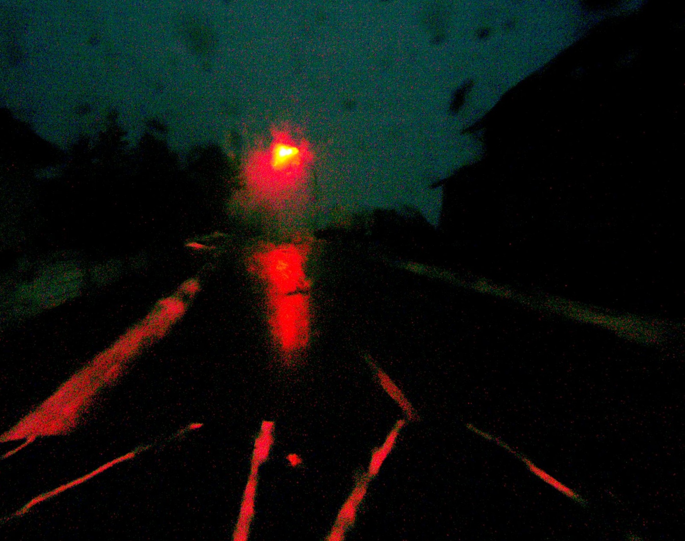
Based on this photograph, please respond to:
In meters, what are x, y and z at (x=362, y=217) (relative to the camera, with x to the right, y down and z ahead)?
(1.79, -5.05, 37.80)

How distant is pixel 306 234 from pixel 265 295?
93.5 feet

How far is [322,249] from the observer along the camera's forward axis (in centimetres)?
2157

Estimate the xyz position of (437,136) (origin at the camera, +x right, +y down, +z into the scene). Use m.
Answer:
(0.38, -0.55, 1.65)

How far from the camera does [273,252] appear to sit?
20060 mm

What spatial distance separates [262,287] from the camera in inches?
381

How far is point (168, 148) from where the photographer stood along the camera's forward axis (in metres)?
43.5

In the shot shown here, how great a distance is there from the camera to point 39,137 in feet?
53.5

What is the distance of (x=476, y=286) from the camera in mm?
9169

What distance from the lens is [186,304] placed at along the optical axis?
7.50 metres

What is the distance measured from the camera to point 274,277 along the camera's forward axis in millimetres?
11275

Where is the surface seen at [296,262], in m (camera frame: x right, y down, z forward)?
(-1.76, -0.30, 15.05)

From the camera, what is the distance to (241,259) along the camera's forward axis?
17.1m
